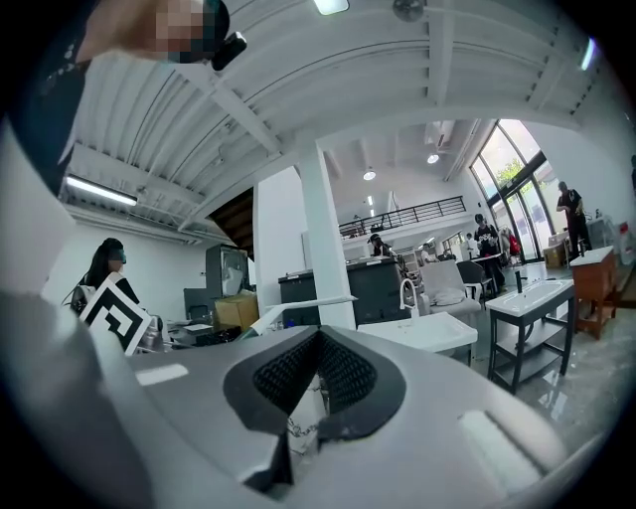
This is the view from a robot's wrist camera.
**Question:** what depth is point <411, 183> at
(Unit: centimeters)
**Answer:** roughly 564.4 cm

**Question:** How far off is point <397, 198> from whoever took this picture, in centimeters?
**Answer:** roughly 593.4 cm

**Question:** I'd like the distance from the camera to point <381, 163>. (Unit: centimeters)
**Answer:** roughly 570.1 cm

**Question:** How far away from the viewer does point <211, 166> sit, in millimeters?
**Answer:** roughly 1634 mm

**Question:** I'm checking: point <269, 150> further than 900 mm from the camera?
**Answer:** yes

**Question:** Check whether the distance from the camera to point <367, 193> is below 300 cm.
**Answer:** no

